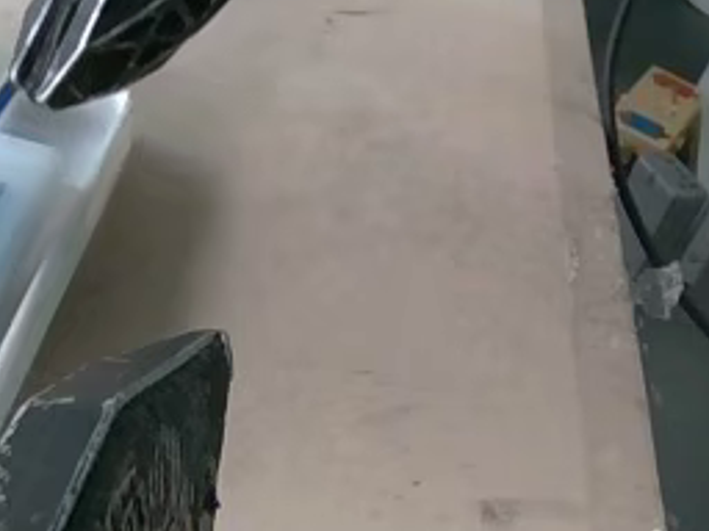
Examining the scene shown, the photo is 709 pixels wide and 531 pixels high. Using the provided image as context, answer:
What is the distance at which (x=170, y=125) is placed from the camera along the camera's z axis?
13.88 inches

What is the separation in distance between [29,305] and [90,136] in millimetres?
72

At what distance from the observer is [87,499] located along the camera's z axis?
69 millimetres

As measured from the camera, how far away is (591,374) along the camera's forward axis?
308 millimetres

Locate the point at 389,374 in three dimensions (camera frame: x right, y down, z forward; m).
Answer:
(0.010, 0.029, 0.289)

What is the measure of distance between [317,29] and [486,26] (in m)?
0.08

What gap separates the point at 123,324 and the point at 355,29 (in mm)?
199

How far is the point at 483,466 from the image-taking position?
272 millimetres

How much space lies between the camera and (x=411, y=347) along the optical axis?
30.0 cm

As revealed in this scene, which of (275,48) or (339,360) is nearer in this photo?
(339,360)

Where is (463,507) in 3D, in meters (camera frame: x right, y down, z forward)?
(0.027, 0.059, 0.260)

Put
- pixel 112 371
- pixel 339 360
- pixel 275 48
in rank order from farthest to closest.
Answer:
1. pixel 275 48
2. pixel 339 360
3. pixel 112 371

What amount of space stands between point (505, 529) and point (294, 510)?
5.1cm

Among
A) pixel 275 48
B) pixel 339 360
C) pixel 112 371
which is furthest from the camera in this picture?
pixel 275 48

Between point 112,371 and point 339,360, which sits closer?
point 112,371

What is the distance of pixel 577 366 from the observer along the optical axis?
0.31 m

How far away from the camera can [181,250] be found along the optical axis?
12.11 inches

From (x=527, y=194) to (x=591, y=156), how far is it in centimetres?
4.3

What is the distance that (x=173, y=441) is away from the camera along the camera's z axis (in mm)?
86

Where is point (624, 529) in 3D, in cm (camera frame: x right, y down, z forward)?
(6.8, 6.6, 26.6)

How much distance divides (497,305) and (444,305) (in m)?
0.02

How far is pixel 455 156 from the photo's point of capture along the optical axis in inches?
15.03
